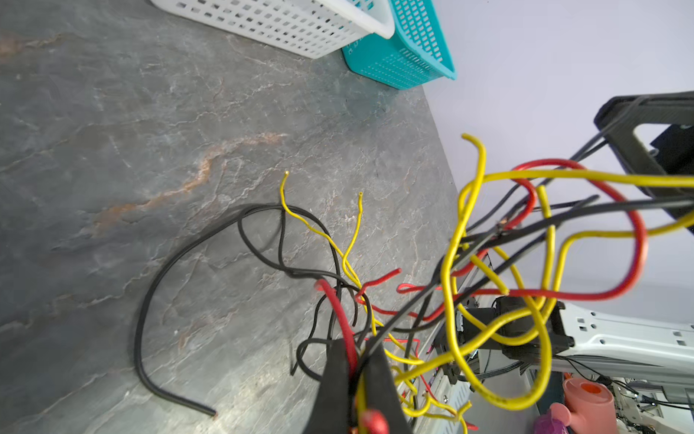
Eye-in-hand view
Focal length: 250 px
Of the spot at pixel x=443, y=107 and the spot at pixel x=323, y=95, the more distant from the viewpoint is the spot at pixel x=443, y=107.
Of the spot at pixel x=156, y=155 and the spot at pixel x=638, y=112, the more distant from the viewpoint is the spot at pixel x=156, y=155.
Of the spot at pixel x=403, y=268 and the spot at pixel x=218, y=205, the more distant from the viewpoint is the spot at pixel x=403, y=268.
The spot at pixel x=72, y=312 lies at roughly 14 cm from the camera.
Measured point to point, the spot at pixel x=323, y=95 and the spot at pixel x=403, y=268 are 26 cm apart.
The estimated distance from the spot at pixel x=443, y=107 to the spot at pixel x=72, y=312 is 75 cm.
